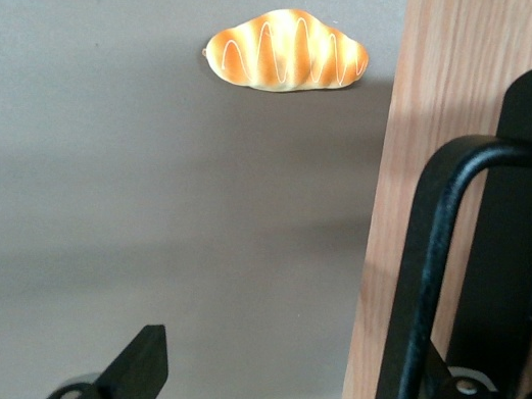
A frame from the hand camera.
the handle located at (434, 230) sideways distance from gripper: 4 centimetres to the right
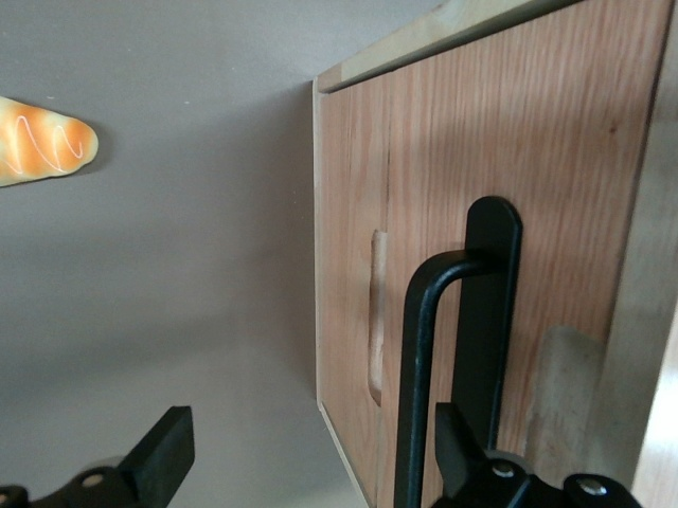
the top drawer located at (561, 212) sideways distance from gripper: 8 centimetres to the right
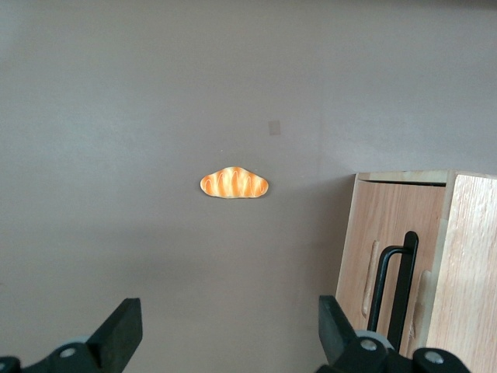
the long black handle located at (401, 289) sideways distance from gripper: 20 centimetres to the right
